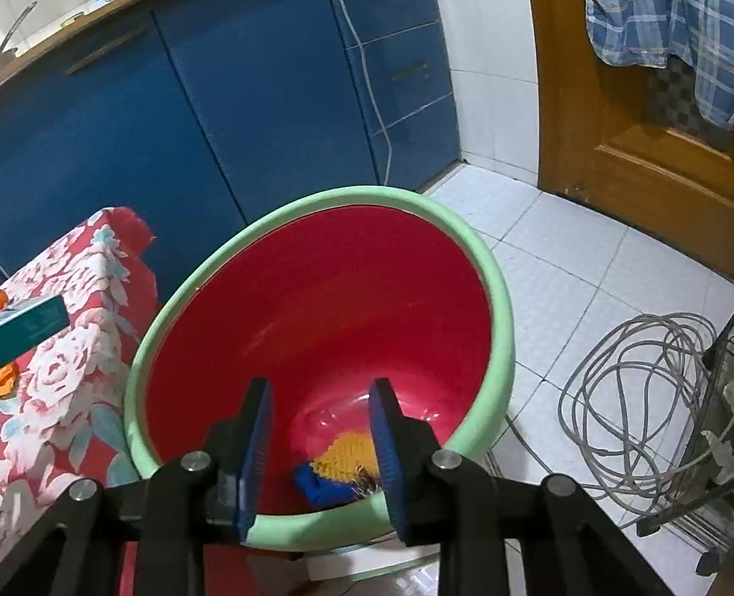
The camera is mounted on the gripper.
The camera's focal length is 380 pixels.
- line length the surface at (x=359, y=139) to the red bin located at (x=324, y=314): 67 centimeters
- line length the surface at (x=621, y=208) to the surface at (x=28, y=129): 134 centimeters
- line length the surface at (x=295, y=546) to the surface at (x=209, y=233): 70 centimeters
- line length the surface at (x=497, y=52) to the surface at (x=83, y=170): 104 centimeters
